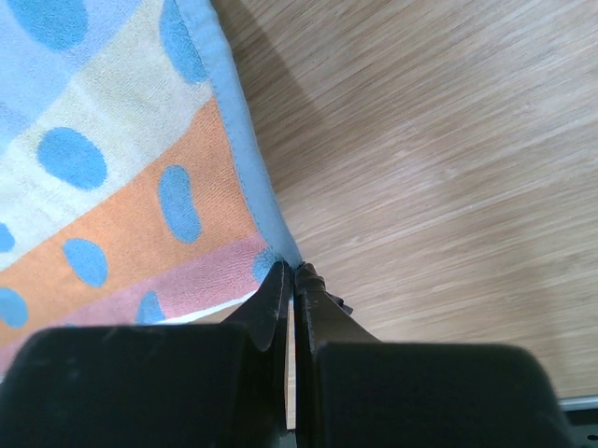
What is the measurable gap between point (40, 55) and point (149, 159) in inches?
2.90

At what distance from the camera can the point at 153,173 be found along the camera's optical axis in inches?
8.50

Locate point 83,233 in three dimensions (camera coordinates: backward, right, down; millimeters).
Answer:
(-264, -158, 7)

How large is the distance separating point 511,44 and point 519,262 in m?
0.114

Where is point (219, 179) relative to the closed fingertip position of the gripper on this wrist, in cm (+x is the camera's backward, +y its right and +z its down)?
(-5.4, -4.2, -4.2)

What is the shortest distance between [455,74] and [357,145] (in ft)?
0.176

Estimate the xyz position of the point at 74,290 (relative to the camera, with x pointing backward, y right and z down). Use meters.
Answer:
(-0.307, -0.191, 0.057)

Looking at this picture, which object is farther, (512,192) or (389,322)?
(389,322)

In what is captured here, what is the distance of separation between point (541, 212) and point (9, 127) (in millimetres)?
308

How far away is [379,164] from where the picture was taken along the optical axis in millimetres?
188

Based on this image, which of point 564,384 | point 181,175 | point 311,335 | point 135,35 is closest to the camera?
point 311,335

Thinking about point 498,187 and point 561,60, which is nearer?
point 561,60

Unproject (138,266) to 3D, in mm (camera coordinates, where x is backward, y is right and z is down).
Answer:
(-266, -118, 31)

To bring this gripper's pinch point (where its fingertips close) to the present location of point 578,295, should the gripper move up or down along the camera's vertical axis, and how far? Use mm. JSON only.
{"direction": "down", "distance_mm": 22}

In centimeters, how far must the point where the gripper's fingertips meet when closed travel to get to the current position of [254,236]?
7.1

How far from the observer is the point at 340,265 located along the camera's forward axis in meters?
0.231

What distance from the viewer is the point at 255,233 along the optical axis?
0.214 meters

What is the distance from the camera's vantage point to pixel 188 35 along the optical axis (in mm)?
168

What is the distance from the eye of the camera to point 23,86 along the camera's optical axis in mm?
204

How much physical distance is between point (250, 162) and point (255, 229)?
4.1 cm

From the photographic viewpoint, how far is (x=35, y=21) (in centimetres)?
18.1

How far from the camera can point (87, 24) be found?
0.578ft

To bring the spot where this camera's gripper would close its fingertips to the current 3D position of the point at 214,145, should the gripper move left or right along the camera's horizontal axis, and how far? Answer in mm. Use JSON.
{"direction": "left", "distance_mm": 43}

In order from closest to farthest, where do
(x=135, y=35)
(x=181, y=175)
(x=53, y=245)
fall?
(x=135, y=35), (x=181, y=175), (x=53, y=245)

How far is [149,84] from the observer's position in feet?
0.612

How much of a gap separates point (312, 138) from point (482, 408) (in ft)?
0.559

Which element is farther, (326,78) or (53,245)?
(53,245)
